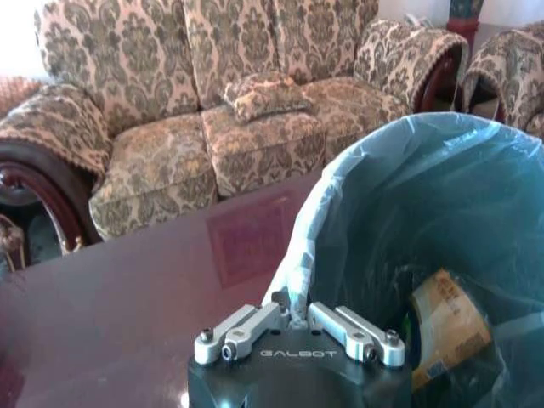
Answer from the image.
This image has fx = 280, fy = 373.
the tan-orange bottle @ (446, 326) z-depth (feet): 0.9
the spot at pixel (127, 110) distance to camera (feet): 5.1
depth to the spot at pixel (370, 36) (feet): 6.0
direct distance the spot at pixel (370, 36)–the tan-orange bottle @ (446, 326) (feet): 6.2
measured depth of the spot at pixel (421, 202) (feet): 0.9
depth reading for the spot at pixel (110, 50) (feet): 4.9
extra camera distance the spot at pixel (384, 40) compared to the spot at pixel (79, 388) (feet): 3.9
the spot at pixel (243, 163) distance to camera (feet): 4.1
